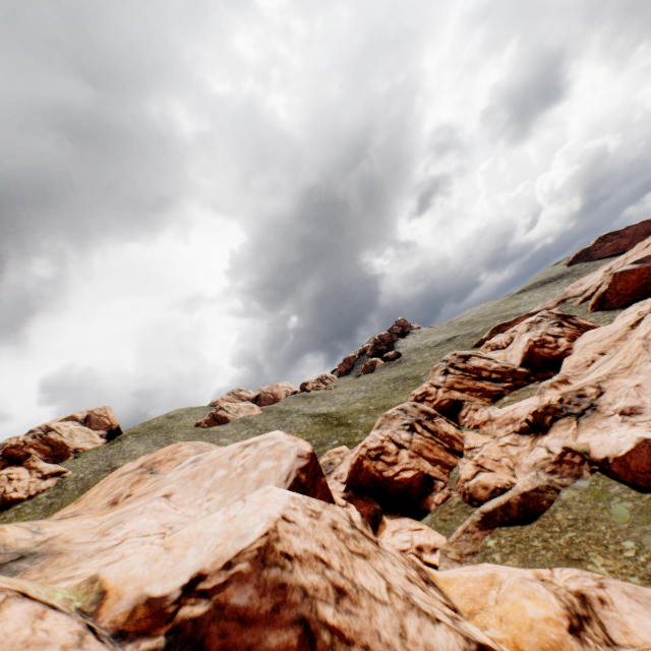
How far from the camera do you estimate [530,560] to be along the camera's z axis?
65.8 ft

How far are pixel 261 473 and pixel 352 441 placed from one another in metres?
39.7

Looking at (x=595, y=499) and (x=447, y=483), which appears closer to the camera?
(x=595, y=499)

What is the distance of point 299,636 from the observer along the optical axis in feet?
21.9

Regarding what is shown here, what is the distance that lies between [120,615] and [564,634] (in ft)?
44.4

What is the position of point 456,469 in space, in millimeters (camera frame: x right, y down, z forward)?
(13164, 14495, 32781)

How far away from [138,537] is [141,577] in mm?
4933

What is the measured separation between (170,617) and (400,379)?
71.2 meters

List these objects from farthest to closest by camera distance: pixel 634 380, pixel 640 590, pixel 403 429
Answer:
pixel 403 429
pixel 634 380
pixel 640 590

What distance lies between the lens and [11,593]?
5883 millimetres

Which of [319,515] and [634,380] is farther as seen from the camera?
[634,380]

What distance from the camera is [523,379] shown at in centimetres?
4388

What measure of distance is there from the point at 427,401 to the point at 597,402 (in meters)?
20.8

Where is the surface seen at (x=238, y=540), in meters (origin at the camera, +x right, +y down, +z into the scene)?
(-2.21, 5.47, 8.28)

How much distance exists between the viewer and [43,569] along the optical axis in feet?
33.1

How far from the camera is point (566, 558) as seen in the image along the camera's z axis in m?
19.1

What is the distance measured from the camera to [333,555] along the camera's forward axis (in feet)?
28.2

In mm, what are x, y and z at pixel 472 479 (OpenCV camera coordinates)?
(12884, 13508, 28531)

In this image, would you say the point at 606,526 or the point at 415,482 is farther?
the point at 415,482

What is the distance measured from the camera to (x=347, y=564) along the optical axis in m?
8.62

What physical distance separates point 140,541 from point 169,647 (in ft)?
19.5

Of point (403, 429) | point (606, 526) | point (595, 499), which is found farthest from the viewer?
point (403, 429)

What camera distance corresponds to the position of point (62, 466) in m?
74.3
